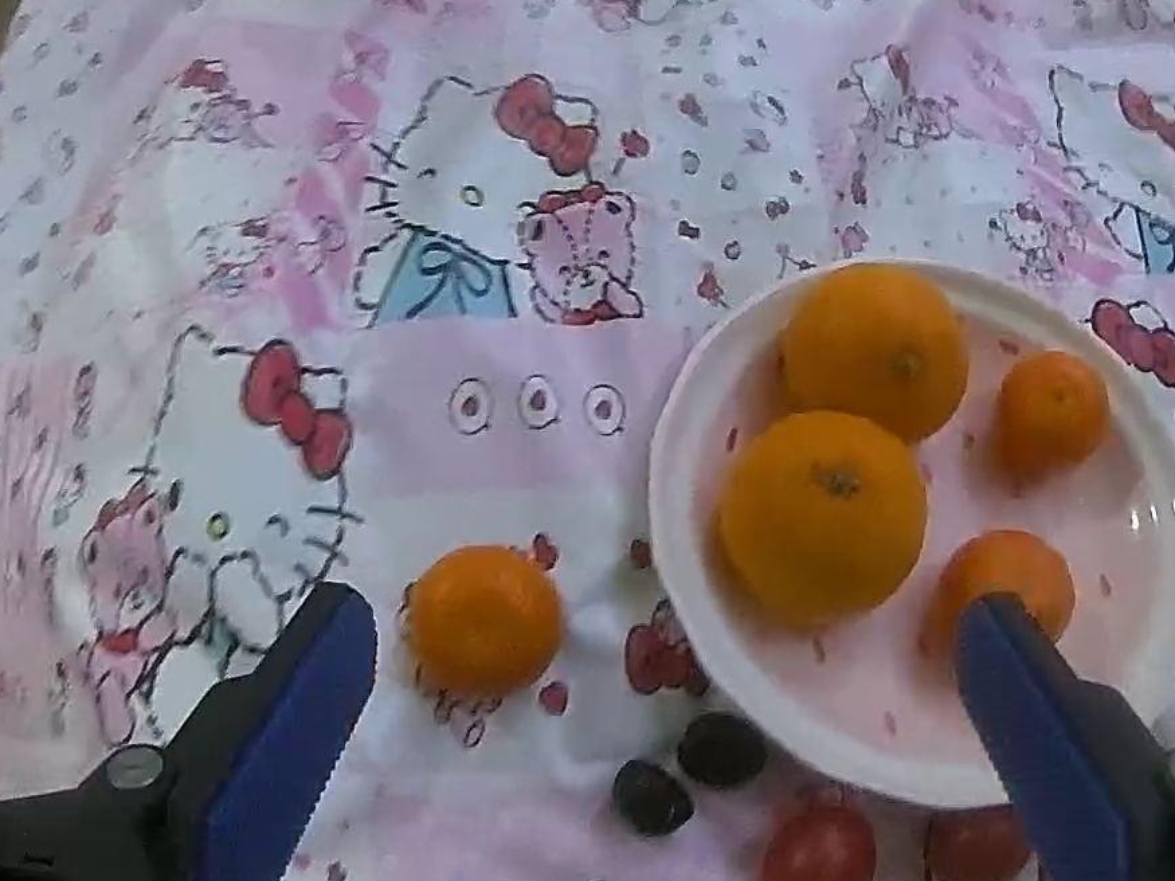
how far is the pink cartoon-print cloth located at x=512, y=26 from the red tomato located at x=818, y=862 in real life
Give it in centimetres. Approximately 36.8 centimetres.
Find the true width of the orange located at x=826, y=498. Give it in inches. Looks like 2.4 inches.
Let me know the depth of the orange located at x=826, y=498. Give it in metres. About 0.222 metres from the camera.
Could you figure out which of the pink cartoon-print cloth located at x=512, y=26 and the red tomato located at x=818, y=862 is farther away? That would be the pink cartoon-print cloth.
